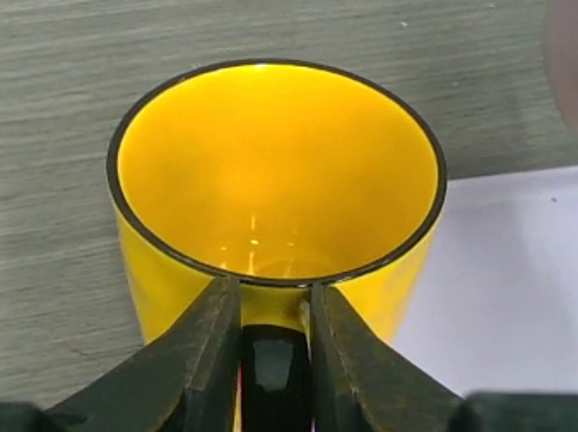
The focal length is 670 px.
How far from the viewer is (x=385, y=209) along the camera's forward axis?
0.622 feet

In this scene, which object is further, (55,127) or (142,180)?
(55,127)

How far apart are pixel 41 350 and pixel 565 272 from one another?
21.1 centimetres

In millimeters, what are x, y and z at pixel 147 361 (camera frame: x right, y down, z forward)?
(-20, 21, 96)

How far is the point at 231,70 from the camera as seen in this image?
0.593ft

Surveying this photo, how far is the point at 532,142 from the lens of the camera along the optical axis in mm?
297

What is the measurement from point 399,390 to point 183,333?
3.8 centimetres

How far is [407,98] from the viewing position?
292 millimetres

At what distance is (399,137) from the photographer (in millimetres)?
184

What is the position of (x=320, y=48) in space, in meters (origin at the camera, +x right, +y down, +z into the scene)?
(0.014, -0.073, 0.291)

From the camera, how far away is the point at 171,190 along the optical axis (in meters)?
0.187

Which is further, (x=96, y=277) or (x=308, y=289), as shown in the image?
(x=96, y=277)

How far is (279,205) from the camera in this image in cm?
20.7

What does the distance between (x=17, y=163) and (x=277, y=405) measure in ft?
0.569

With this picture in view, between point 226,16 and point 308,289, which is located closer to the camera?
point 308,289

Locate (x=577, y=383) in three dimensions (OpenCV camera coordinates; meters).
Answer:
(0.116, 0.068, 0.270)

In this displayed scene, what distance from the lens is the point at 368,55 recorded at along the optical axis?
0.965 feet

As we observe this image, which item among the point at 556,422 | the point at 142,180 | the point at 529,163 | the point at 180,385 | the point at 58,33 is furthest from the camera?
the point at 529,163

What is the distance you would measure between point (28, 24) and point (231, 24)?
0.084 meters

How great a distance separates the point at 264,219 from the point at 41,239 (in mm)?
96

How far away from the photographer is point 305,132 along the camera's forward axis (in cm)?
19.5

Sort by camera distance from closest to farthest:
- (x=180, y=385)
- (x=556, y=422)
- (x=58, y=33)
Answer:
(x=556, y=422), (x=180, y=385), (x=58, y=33)

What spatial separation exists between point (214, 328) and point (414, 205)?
0.084 metres
